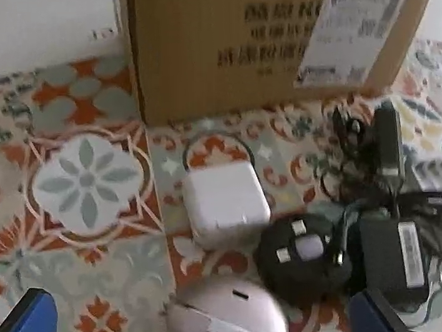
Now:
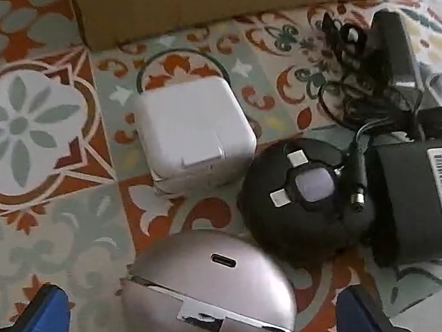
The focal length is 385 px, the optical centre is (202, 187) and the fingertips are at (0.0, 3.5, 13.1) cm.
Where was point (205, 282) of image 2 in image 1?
[225, 310]
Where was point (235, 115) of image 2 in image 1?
[256, 193]
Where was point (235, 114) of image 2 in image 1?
[256, 193]
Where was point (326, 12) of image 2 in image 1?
[337, 105]
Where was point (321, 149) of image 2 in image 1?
[317, 221]
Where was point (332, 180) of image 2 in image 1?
[322, 245]
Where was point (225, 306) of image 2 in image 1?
[240, 326]
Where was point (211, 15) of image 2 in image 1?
[244, 104]
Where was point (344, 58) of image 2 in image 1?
[346, 146]
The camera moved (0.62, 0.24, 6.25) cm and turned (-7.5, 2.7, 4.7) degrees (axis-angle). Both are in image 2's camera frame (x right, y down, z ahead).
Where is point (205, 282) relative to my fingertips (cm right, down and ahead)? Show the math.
Same point in image 1: (225, 310)
Lens distortion: too large to triangulate
Depth by eye ≈ 12.6 cm
Right of the camera = (x − centre x) × depth / focal length = (205 − 202) × 12.6 / 385 = 0.1 cm
Down from the camera = (y − centre y) × depth / focal length = (282 − 187) × 12.6 / 385 = 3.1 cm
Offset = (right, down, depth) − fingertips = (0.1, 3.1, 12.6) − (0.0, 3.5, 13.1) = (0.1, -0.4, -0.5) cm
Between the fingers? yes
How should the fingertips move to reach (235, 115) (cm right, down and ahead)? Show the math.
Same point in image 1: (256, 193)
Lens distortion: small
With the camera's turn undone = (256, 193) rotated by (7.5, -2.7, -4.7) degrees = (236, 139)
Parallax in y = 139 − 115 = 24 px
Pixels from centre = 139 − 187 = -48 px
Depth = (focal length × move down − pixels from centre × move ahead) / parallax = (385 × 0.24 − (-48) × 6.25) / 24 = (92.4 − (-300)) / 24 = 392.4 / 24 = 16.3 cm
Right of the camera = (x − centre x) × depth / focal length = (235 − 202) × 16.3 / 385 = 1.4 cm
Down from the camera = (y − centre y) × depth / focal length = (115 − 187) × 16.3 / 385 = -3.0 cm
Offset = (right, down, depth) − fingertips = (1.4, -3.0, 16.3) − (0.0, 3.5, 13.1) = (1.4, -6.5, 3.2) cm
Between the fingers? no
